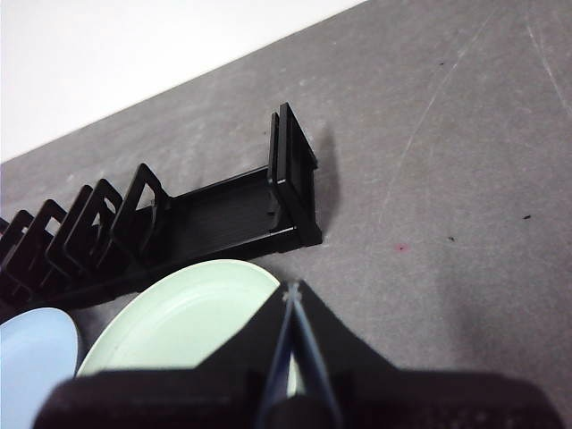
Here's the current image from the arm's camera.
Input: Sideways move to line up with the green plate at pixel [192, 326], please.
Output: Close to 8.8 centimeters left.
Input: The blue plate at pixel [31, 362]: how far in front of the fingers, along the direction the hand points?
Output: The blue plate at pixel [31, 362]: 21.0 centimeters.
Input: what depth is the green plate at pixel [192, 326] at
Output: The camera is 35.5 centimeters from the green plate at pixel [192, 326].
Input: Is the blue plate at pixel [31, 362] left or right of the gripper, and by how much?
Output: Maybe 26.3 centimeters left.
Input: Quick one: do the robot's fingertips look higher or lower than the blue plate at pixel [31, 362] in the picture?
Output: In the picture, the robot's fingertips appear higher than the blue plate at pixel [31, 362].
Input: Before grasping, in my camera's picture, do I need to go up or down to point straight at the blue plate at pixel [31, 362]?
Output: The gripper should go down.
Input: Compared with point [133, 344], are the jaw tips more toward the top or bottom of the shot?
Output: The jaw tips are nearer the top of the shot than point [133, 344].
